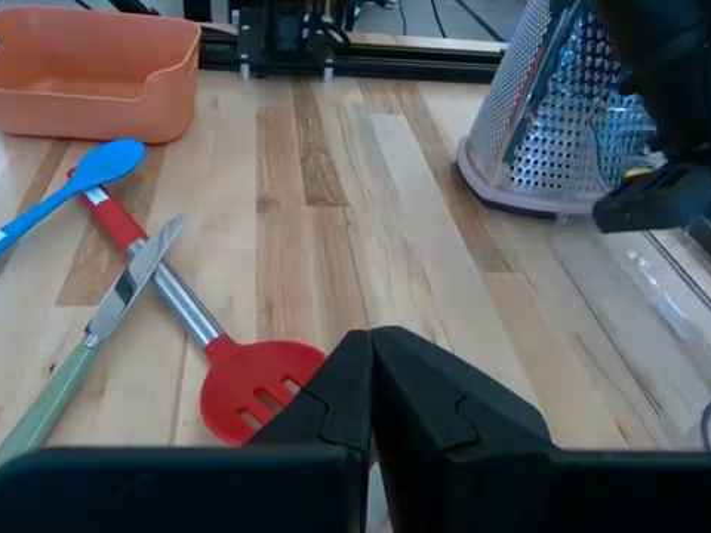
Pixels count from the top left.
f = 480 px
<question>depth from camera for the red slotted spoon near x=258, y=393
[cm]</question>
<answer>Approx. 26.8 centimeters</answer>
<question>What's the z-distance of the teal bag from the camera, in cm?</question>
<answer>Not found</answer>
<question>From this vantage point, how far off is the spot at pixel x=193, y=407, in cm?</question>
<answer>Approx. 27.0 centimeters</answer>
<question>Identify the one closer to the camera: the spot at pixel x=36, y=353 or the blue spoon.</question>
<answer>The spot at pixel x=36, y=353</answer>
